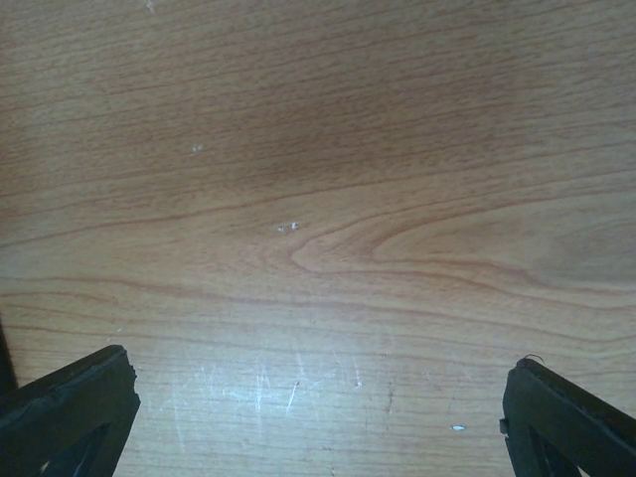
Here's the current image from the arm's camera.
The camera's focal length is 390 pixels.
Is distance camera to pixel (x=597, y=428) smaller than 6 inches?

yes

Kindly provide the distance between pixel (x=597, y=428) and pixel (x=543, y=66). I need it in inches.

3.6 inches

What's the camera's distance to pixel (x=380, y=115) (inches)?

4.5 inches

